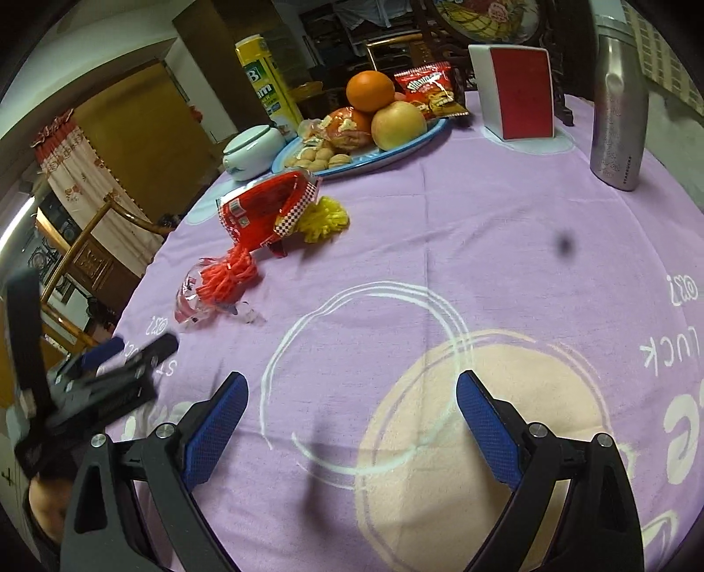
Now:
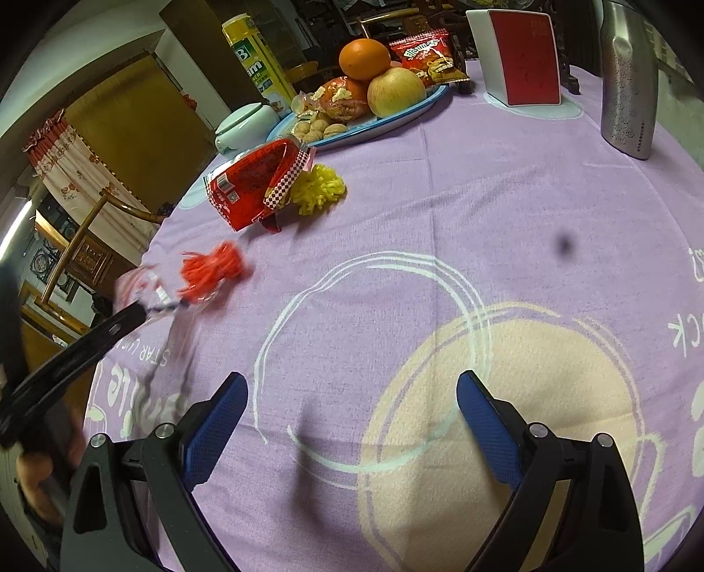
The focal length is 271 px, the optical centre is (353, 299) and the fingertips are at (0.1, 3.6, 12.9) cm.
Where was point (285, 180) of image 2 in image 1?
[294, 211]
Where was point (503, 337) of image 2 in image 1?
[484, 359]
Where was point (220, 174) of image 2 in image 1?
[233, 199]
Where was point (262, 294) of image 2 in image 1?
[269, 315]
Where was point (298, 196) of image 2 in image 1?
[305, 225]
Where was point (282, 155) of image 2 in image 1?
[292, 187]
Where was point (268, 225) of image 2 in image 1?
[275, 249]
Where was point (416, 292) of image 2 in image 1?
[410, 319]
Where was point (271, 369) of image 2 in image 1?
[278, 383]
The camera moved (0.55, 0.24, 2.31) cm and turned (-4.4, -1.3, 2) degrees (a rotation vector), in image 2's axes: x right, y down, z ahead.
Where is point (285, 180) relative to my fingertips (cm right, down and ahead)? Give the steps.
Same point in image 1: (294, 211)
Lens distortion: too large to triangulate
Depth ~ 20.0 cm
Right of the camera ~ -5.5 cm
Down from the camera ~ -9.6 cm
From the fingertips = (right, down, depth) - fingertips = (-5.5, -9.6, 20.0) - (0.1, 3.6, 12.9) = (-5.6, -13.2, 7.1) cm
Between the fingers? no
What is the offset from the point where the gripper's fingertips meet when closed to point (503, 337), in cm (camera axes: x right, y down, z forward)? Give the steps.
Same point in image 1: (484, 359)
Lens distortion: too large to triangulate
Depth ~ 12.7 cm
Right of the camera ~ 7.9 cm
Down from the camera ~ 2.0 cm
From the fingertips = (right, down, depth) - fingertips = (7.9, 2.0, 12.7) - (0.1, 3.6, 12.9) = (7.8, -1.6, -0.2) cm
Between the fingers? no
